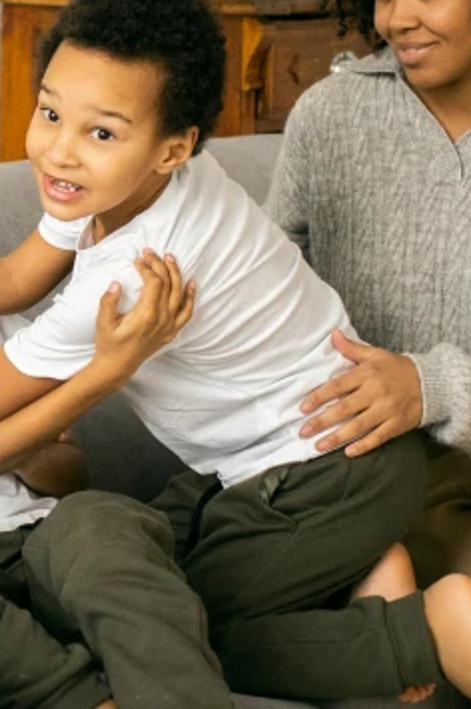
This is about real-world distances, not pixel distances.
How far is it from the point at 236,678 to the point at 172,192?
0.48m

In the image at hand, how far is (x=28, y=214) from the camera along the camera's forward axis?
7.39ft

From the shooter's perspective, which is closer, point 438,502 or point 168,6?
point 168,6

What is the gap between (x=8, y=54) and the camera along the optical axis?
348 centimetres

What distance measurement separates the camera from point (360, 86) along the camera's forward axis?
221 centimetres

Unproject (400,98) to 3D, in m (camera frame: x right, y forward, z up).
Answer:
(0.20, 2.17, 0.30)

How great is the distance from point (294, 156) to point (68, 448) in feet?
1.53

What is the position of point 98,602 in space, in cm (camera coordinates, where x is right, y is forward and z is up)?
(-12, 162, -22)

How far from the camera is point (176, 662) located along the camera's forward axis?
61.8 inches

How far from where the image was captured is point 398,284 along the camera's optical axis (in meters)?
2.14

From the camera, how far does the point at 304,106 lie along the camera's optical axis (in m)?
2.24

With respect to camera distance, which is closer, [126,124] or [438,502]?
[126,124]

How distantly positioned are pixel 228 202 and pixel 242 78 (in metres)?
1.55

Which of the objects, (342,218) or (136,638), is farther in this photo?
(342,218)

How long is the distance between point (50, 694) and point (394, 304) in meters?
0.71

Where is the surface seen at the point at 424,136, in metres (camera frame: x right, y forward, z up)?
(0.22, 2.14, 0.25)

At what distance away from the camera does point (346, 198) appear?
2188 mm

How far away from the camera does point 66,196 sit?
1.73m

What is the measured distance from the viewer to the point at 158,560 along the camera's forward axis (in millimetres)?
1675

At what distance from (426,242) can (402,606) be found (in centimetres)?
50

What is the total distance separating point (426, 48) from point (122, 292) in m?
0.54
